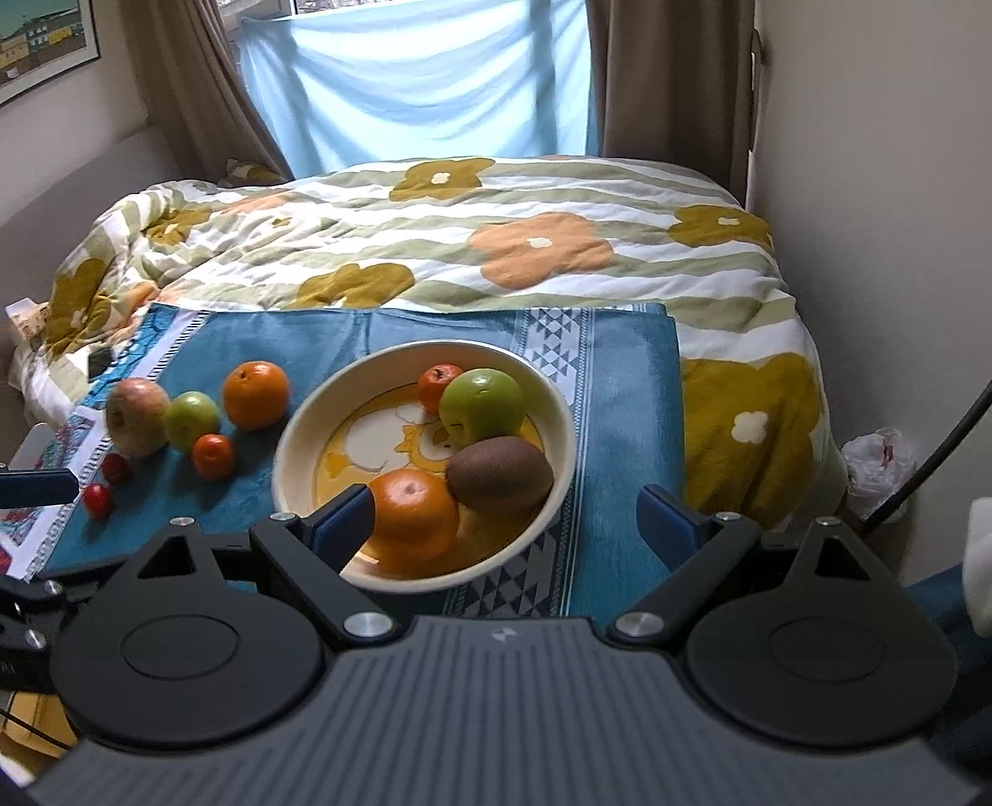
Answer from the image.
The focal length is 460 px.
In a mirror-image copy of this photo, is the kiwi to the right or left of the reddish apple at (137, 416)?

left

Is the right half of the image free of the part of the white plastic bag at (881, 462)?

no

